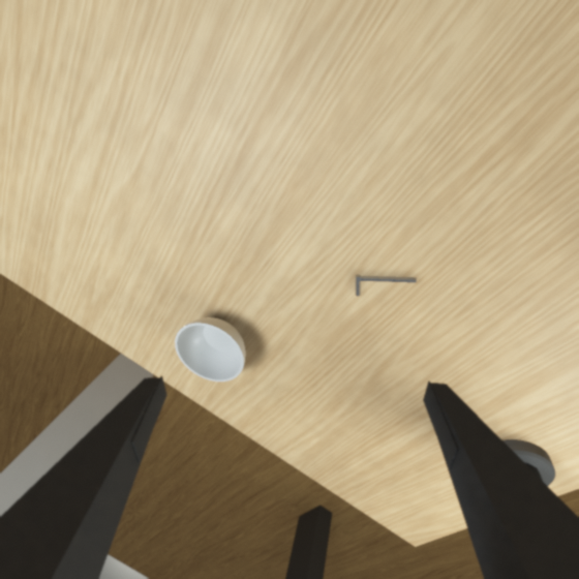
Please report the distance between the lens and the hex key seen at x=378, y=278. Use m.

Approximately 0.403 metres.

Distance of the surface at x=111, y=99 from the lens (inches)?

The camera is 15.1 inches from the surface at x=111, y=99.

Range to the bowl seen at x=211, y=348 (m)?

0.525 metres.

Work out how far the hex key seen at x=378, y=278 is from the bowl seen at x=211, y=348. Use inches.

Around 10.5 inches.

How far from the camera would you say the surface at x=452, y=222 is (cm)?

35.9 centimetres.

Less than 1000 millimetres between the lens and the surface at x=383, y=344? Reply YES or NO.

YES

